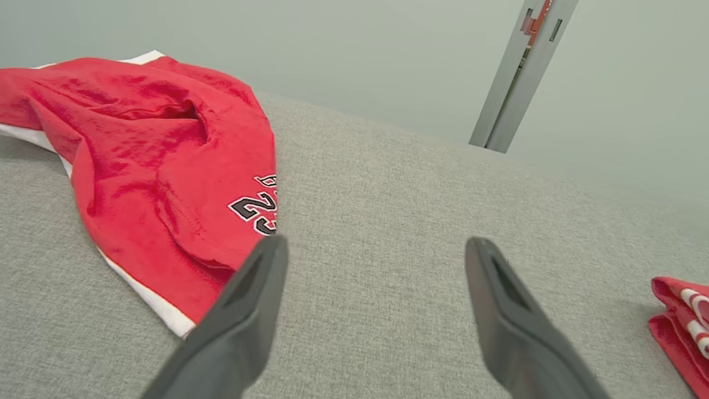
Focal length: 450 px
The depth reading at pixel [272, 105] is 0.464 metres.
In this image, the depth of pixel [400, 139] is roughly 0.465 metres.
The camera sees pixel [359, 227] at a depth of 0.308 metres.
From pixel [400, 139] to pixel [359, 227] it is 0.183 metres.
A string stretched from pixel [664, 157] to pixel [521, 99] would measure 0.303 metres.
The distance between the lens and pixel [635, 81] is 0.757 metres.
